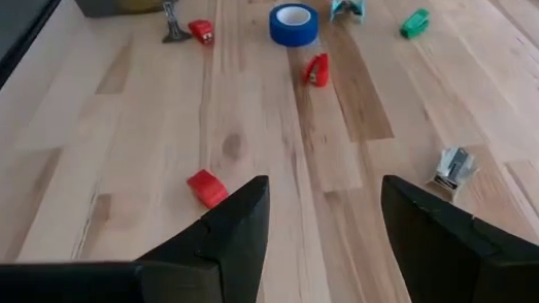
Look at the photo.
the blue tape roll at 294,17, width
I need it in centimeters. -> Somewhere near 5.8 cm.
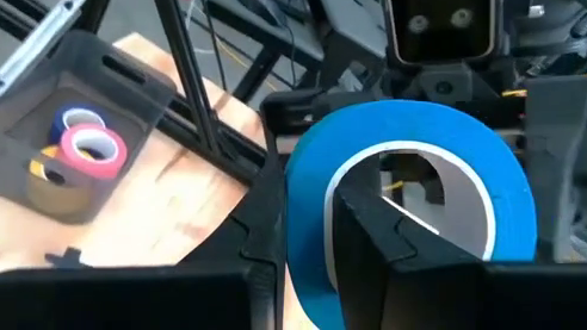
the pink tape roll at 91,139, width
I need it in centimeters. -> Somewhere near 6.3 cm.
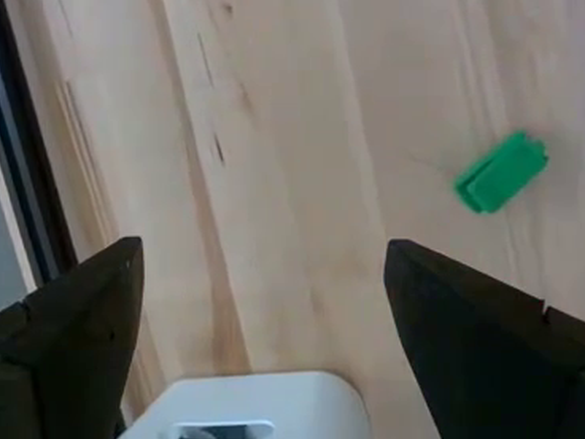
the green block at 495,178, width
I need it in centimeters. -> Somewhere near 2.1 cm.
